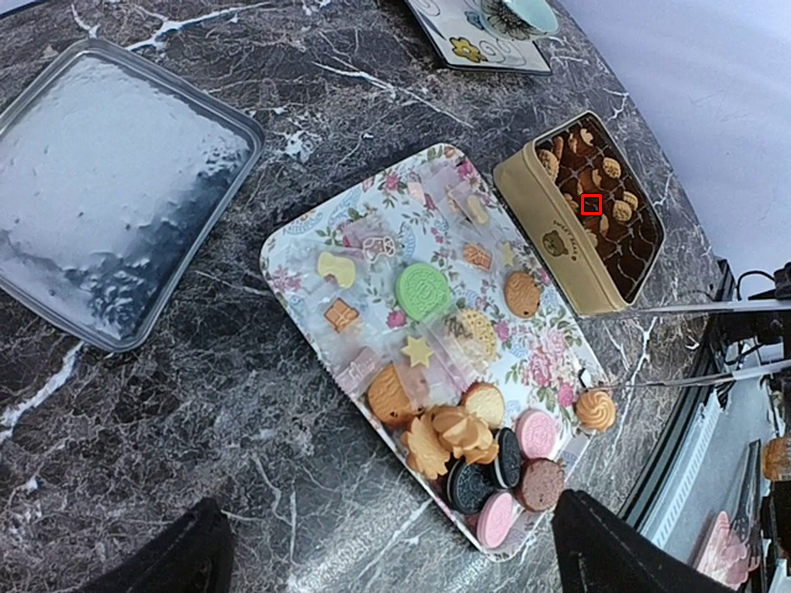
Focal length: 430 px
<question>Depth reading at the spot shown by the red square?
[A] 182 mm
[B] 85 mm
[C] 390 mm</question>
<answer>[C]</answer>
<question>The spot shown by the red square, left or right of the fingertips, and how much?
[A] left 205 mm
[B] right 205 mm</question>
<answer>[B]</answer>
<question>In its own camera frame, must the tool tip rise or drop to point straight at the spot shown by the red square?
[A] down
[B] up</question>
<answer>[B]</answer>
